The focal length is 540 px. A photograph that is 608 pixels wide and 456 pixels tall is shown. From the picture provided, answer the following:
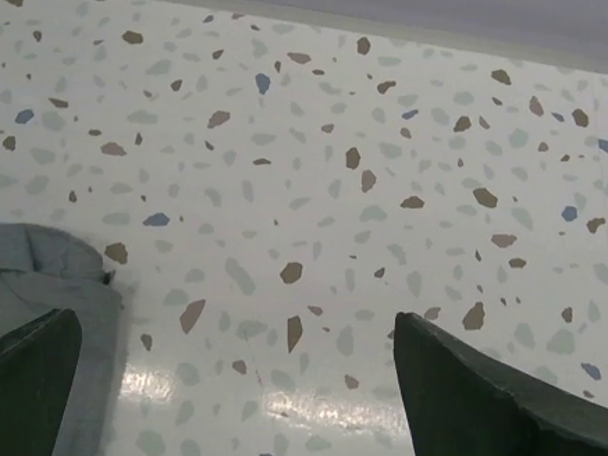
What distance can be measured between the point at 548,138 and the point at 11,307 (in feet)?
1.463

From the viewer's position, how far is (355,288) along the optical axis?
1.337ft

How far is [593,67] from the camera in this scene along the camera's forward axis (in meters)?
0.523

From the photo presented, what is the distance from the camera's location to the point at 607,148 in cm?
48.8

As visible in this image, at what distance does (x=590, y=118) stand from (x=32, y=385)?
20.20 inches

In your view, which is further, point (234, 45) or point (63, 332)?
point (234, 45)

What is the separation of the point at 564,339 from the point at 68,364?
0.380 meters

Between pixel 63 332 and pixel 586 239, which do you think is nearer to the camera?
pixel 63 332

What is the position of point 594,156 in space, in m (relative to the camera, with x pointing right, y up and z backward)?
(0.249, 0.061, -0.483)

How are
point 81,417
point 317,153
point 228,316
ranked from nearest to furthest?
1. point 81,417
2. point 228,316
3. point 317,153

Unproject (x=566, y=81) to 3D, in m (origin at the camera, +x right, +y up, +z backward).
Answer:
(0.240, 0.134, -0.512)

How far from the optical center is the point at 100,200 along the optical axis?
40.7 cm

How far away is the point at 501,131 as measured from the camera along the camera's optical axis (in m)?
0.480

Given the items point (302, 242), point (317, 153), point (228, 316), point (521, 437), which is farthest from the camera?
point (317, 153)

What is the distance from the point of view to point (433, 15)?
0.511 meters

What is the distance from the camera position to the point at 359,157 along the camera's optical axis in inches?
17.79

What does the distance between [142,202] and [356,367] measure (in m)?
0.202

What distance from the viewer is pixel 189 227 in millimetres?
409

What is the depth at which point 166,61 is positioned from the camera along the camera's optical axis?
1.524ft

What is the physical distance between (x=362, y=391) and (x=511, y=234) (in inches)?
6.95

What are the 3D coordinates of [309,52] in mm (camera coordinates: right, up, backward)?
(4, 157, -488)

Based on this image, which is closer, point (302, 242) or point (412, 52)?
point (302, 242)
